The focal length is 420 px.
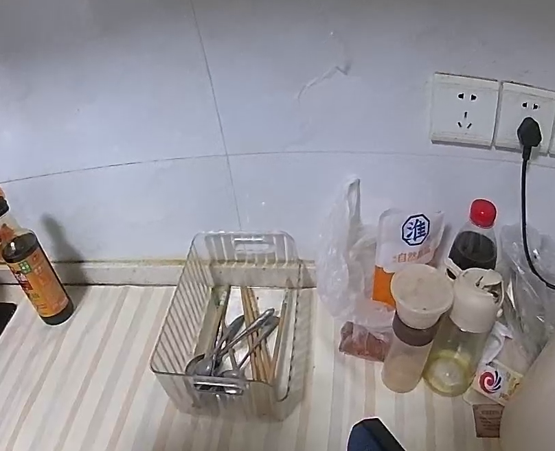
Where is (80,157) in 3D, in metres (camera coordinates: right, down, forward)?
(-0.278, -0.106, 0.563)

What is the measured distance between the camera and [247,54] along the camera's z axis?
1.523 feet

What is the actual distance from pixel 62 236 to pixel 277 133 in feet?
1.36

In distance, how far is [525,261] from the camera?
533mm

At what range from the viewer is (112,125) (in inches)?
20.84

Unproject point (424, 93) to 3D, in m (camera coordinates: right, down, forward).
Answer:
(0.180, -0.159, 0.471)

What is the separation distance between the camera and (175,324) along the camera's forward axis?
1.723 ft

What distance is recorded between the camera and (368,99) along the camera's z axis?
486 millimetres

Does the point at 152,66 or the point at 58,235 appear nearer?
the point at 152,66

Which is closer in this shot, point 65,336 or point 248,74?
point 248,74

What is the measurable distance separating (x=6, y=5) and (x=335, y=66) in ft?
1.35

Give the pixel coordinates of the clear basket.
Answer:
(302, 363)

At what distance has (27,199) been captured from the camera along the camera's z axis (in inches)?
24.30

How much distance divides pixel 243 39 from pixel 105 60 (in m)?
0.17

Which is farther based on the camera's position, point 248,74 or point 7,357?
point 7,357

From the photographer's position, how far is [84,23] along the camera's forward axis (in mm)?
439

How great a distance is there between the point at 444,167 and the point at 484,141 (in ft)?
0.22

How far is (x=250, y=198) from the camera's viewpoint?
59.1 centimetres
